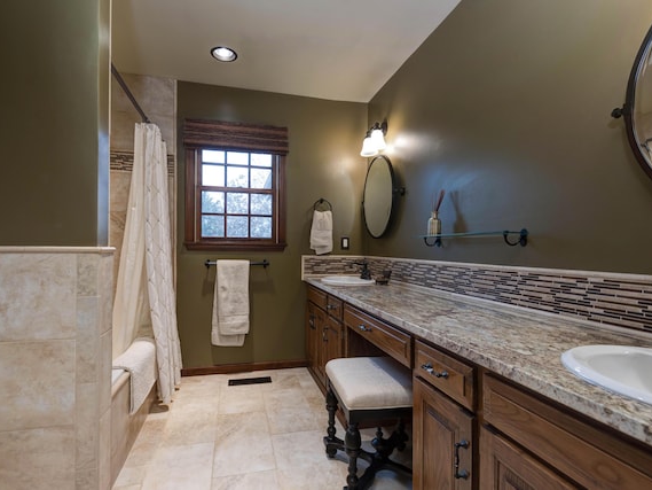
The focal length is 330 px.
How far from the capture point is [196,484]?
157 centimetres

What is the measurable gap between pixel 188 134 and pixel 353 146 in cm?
147

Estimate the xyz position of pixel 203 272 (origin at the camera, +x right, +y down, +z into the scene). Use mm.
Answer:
(-1056, 238, 2913)

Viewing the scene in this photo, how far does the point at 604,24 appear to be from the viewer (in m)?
1.11

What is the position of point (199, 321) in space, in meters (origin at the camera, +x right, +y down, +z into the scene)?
(-1.08, 0.66, 2.91)

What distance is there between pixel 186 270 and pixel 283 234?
0.88m

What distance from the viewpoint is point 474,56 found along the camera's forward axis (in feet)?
5.74

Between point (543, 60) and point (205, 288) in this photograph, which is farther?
point (205, 288)

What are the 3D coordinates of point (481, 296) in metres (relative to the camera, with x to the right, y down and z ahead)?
(0.77, 0.25, 1.61)

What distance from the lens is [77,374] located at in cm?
130

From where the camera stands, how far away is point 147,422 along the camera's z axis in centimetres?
212

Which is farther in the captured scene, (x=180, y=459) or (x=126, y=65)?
(x=126, y=65)

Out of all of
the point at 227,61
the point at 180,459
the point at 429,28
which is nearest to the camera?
the point at 180,459

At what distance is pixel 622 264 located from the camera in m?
1.04

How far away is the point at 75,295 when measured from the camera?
1.29 meters

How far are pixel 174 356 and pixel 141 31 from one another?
224 cm

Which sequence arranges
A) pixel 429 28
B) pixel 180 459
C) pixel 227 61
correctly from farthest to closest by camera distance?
pixel 227 61
pixel 429 28
pixel 180 459

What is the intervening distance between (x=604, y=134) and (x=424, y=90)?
4.41 feet

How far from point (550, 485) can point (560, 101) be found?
1.30m

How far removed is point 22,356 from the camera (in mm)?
1263

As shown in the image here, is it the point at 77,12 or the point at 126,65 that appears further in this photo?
the point at 126,65

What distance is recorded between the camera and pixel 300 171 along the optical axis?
309 cm

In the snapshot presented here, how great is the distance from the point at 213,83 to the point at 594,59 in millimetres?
2700
